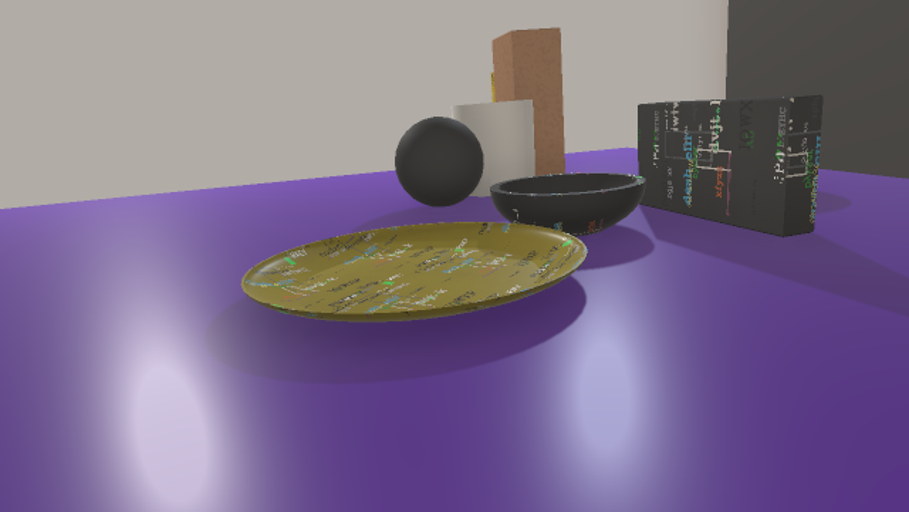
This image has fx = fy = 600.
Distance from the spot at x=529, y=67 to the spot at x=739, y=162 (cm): 27.3
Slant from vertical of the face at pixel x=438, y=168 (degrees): 3
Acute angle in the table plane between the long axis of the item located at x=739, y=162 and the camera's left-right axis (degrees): 73
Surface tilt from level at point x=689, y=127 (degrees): 90
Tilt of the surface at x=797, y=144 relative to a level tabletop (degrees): 90
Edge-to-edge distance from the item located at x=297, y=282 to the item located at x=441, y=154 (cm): 9.9
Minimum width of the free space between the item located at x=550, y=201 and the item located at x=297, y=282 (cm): 0.8
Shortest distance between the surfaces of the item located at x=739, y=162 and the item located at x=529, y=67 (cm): 17.0
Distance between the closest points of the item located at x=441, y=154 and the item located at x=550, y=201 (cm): 6.0
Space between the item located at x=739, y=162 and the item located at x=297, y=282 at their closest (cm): 10.4
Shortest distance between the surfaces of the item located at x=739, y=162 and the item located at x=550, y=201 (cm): 3.0
